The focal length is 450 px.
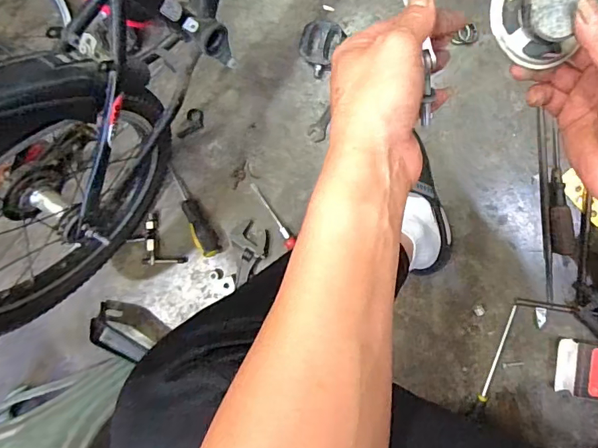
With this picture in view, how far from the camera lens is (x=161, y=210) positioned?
84.2cm

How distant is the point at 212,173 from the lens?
2.636ft

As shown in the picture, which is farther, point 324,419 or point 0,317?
point 0,317

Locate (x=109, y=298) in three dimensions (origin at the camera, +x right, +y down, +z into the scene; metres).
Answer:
(-0.309, 0.119, 0.853)

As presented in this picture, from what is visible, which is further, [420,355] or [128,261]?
[128,261]

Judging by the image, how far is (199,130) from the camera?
2.630 feet

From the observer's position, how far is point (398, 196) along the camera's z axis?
25.1 cm

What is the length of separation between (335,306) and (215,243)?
589mm

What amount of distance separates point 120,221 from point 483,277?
0.60 m

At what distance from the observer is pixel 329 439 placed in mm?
220

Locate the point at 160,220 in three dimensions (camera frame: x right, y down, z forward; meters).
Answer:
(-0.232, -0.011, 0.843)

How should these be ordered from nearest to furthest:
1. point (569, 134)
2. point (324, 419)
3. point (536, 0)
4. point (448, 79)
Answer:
1. point (324, 419)
2. point (536, 0)
3. point (569, 134)
4. point (448, 79)

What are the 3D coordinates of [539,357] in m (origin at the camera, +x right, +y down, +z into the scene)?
(0.380, 0.210, 0.673)

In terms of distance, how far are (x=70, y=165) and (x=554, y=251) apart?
0.73 m

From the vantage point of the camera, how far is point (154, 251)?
838mm

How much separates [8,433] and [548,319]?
0.77 metres

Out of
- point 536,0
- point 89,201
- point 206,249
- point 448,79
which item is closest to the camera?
point 536,0

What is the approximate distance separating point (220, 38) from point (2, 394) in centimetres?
72.1

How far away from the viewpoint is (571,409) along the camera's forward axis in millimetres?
665

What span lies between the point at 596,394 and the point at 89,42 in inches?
32.36

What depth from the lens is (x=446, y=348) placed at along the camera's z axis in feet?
2.34

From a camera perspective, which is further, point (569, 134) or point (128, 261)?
point (128, 261)

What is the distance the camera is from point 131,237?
0.84 meters
